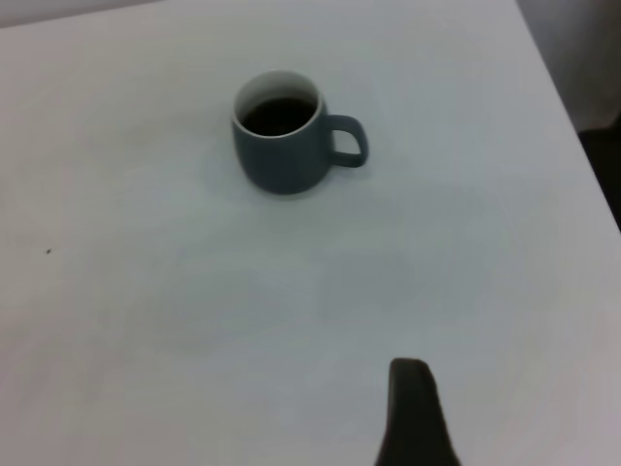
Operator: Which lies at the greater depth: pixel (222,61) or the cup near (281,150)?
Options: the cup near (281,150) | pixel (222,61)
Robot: pixel (222,61)
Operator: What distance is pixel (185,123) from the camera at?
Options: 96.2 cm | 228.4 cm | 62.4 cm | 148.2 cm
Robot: 62.4 cm
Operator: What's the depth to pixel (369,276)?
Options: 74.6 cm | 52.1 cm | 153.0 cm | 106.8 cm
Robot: 52.1 cm
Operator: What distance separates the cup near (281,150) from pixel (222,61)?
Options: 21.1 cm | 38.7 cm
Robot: 21.1 cm
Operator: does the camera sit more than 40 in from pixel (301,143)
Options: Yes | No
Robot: No
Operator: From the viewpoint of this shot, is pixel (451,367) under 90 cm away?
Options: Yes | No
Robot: Yes
